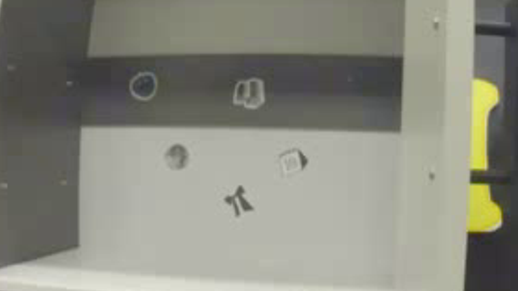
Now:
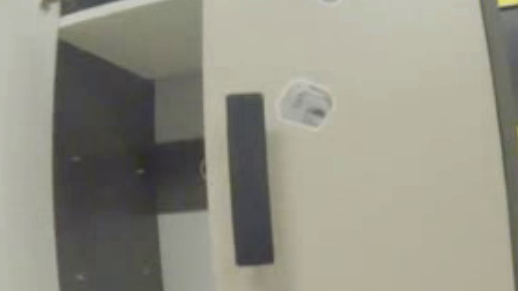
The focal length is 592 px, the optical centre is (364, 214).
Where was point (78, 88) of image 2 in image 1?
out of view
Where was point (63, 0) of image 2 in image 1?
out of view
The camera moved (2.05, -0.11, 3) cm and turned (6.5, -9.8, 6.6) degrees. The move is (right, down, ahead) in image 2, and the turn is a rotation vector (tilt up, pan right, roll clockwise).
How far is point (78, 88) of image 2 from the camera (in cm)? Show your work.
Match in image 1: out of view, so can't triangulate
Depth ≈ 65.9 cm
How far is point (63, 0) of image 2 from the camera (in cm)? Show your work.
Match in image 1: out of view, so can't triangulate
Depth ≈ 61.3 cm
